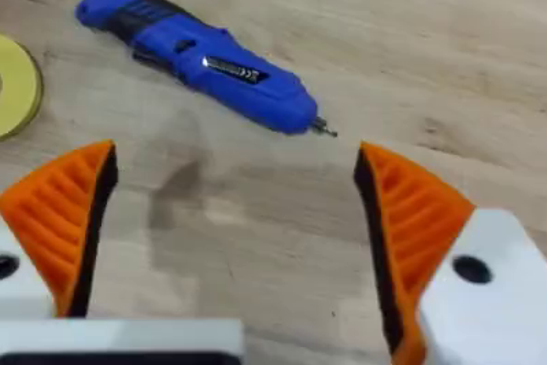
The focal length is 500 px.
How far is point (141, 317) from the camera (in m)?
0.39
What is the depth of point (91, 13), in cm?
38.9
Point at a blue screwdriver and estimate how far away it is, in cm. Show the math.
Pixel: (191, 48)
Edges: (197, 89), (227, 31)
Apparent span = sqrt((227 - 197)^2 + (89 - 31)^2) = 65 px
True span ≈ 5.2 cm
Depth = focal length * true span / apparent span = 500 * 5.2 / 65 = 40.0 cm
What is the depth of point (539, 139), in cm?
42.9
